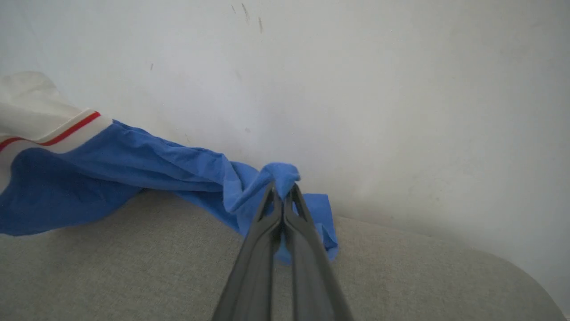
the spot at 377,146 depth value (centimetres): 30
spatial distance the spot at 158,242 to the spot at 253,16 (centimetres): 28
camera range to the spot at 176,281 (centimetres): 22
